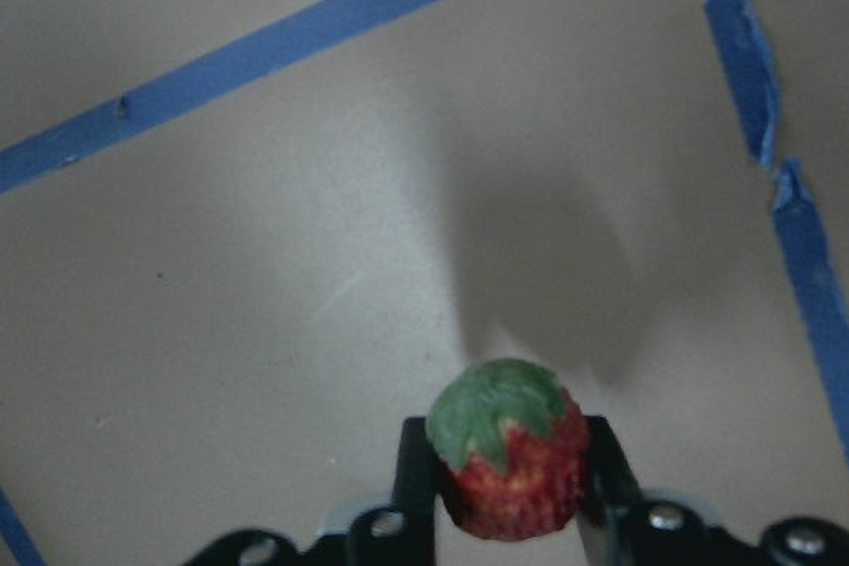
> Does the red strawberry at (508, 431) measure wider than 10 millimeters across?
yes
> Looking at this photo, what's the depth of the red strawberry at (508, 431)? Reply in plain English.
Depth: 125 millimeters.
